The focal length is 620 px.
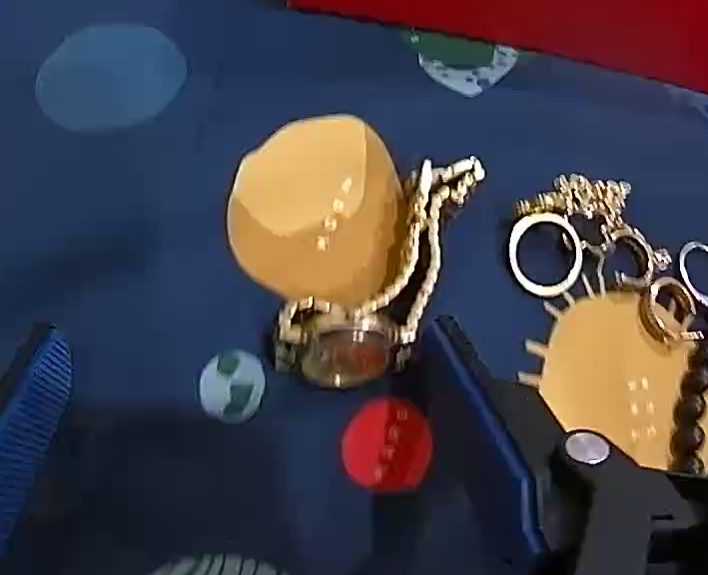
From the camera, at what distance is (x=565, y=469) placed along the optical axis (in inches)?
3.20

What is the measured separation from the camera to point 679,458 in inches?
5.43

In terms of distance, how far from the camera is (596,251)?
0.508 feet

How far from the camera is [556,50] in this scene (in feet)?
0.581

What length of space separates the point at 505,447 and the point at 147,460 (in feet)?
0.219

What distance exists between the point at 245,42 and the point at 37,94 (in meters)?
0.059

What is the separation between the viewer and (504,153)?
15.9 cm

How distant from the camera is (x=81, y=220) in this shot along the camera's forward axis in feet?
0.418

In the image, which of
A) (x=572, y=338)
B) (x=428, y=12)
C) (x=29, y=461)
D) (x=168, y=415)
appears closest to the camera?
(x=29, y=461)

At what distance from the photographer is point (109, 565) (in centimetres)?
10.2

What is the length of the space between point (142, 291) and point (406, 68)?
0.309 feet

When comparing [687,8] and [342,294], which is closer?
[342,294]

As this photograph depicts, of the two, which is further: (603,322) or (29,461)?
(603,322)

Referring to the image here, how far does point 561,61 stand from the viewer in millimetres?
179

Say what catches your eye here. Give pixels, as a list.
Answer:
- chain strap (361, 315)

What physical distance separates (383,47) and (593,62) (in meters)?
0.072

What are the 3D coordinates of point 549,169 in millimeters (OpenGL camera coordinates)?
(55, 30, -161)

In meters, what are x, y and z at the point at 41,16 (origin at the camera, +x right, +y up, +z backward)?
(-0.090, 0.077, -0.149)
